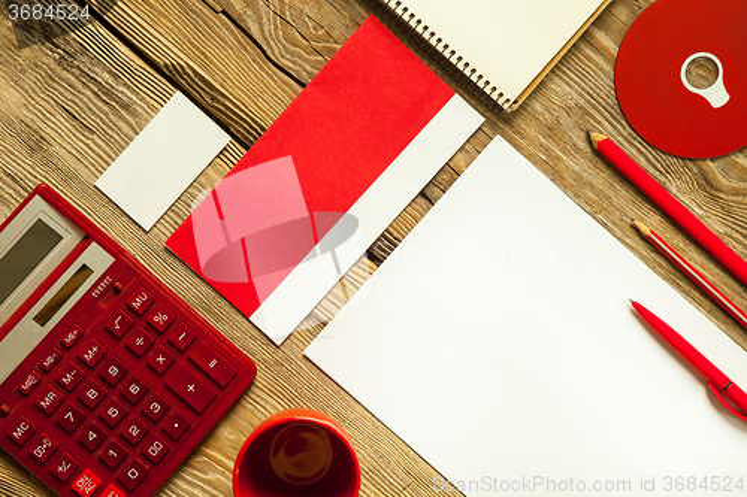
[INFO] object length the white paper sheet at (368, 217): 222 millimeters
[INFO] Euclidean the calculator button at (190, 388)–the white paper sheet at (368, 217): 173 millimeters
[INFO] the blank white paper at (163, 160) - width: 52 millimeters
